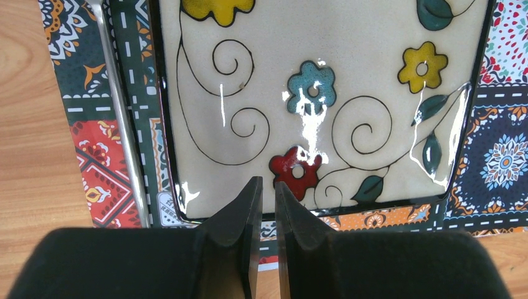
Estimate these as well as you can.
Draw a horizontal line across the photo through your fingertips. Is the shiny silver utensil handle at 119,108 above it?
Yes.
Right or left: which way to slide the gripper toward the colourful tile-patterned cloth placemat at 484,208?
Right, no doubt.
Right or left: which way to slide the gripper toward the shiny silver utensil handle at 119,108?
Left, no doubt.
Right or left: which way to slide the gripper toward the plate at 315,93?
Right, no doubt.
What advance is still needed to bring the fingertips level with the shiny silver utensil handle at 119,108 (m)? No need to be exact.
Roughly 0.04 m ahead of the tips.
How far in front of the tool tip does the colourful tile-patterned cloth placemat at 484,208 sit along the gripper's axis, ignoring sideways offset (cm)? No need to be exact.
4 cm ahead.
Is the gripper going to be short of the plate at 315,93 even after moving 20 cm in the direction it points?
No.
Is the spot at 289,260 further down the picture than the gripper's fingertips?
Yes.
